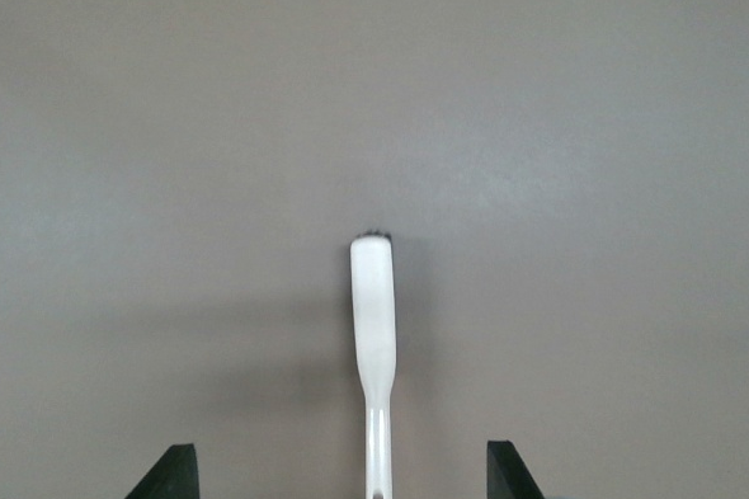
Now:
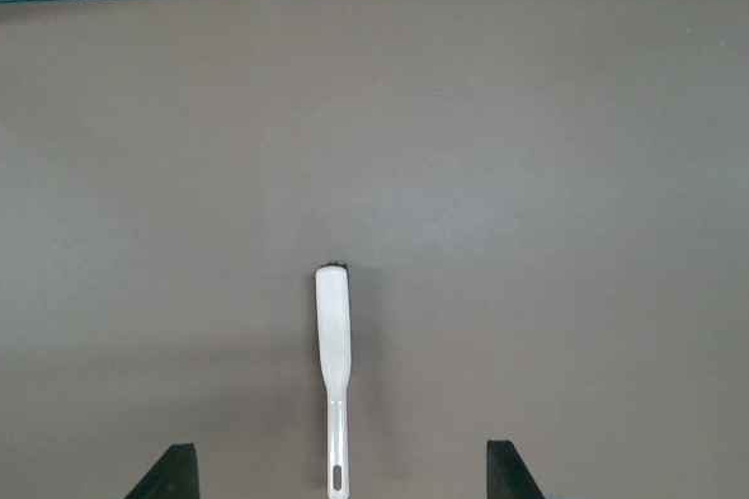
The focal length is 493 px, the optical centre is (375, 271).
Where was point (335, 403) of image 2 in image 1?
[376, 412]
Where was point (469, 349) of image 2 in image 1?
[546, 344]
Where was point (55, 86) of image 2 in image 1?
[26, 12]
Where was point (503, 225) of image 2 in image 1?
[596, 182]
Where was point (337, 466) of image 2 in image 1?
[377, 493]
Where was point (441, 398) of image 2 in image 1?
[509, 404]
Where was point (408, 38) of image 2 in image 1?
out of view
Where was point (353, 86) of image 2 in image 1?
[399, 1]
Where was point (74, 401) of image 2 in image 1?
[65, 398]
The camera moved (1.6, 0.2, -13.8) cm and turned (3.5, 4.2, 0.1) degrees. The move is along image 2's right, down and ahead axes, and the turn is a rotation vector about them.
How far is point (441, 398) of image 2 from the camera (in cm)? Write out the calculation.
In image 1: (509, 404)
Lens distortion: small
Without the rotation = (509, 404) rotated by (-3.5, -4.2, -0.1) degrees = (473, 434)
Shift in y = 434 - 398 = 36 px
Pixels from centre = 434 - 271 = 163 px
Depth = (focal length * move down - pixels from centre * move ahead) / shift = (493 * 0.2 - 163 * (-13.8)) / 36 = (98.6 - (-2249.4)) / 36 = 2348 / 36 = 65.2 cm
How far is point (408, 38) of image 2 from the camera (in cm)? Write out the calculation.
In image 1: out of view, so can't triangulate
Depth by eye ~ 63.5 cm
